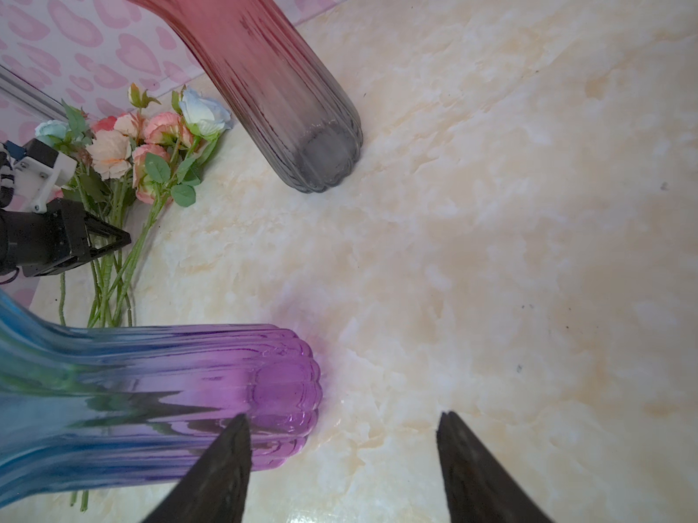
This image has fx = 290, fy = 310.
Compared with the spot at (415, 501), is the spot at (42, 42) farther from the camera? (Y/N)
Y
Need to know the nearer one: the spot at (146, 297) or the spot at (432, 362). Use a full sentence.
Between the spot at (146, 297) and the spot at (432, 362), the one more in the foreground is the spot at (432, 362).
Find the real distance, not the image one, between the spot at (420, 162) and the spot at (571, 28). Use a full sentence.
Measured point to point, the spot at (420, 162) and the spot at (571, 28) are 163 mm apart.
